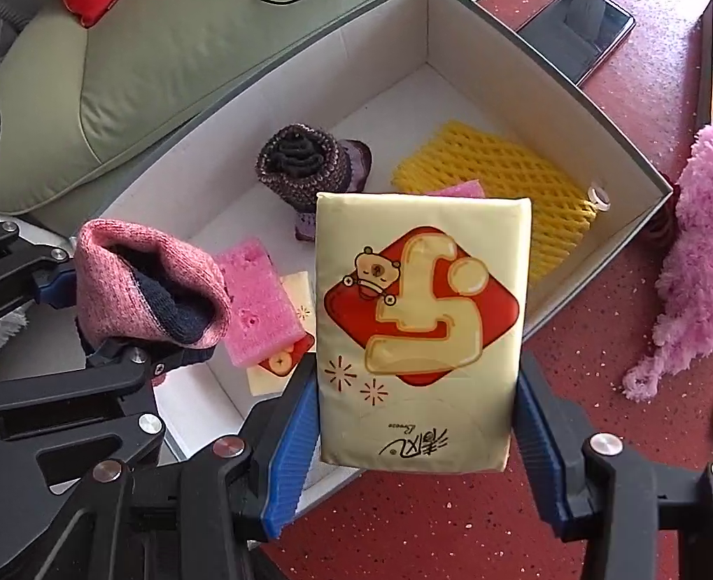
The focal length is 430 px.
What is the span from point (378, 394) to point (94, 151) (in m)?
0.60

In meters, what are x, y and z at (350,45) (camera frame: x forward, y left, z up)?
(0.236, 0.008, 0.150)

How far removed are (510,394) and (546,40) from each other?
32.2 centimetres

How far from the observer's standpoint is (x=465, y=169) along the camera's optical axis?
0.27 metres

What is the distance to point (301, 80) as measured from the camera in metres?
0.24

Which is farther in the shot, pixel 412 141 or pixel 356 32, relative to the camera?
pixel 412 141

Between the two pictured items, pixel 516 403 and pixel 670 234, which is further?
pixel 670 234

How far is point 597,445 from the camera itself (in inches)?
2.79

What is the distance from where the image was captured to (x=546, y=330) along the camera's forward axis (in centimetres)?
25.9

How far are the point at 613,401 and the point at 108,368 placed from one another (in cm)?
28.2

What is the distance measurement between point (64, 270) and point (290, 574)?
0.25 metres

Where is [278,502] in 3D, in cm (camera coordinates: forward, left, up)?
(7.5, 1.6, -4.1)

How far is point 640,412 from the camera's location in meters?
0.24

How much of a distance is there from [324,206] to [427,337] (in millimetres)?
39

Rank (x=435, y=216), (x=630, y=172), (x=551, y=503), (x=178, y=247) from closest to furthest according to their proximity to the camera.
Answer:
1. (x=551, y=503)
2. (x=435, y=216)
3. (x=178, y=247)
4. (x=630, y=172)

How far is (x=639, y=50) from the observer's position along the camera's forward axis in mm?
281

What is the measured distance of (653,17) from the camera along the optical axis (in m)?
0.28

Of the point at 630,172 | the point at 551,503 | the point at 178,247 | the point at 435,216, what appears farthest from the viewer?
the point at 630,172

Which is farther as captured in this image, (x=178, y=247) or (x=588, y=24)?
(x=588, y=24)

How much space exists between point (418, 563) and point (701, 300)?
251 mm

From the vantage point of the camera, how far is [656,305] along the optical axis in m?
0.25

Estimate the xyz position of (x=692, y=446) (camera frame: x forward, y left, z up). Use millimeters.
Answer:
(226, -236, -122)

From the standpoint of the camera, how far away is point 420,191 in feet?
0.84
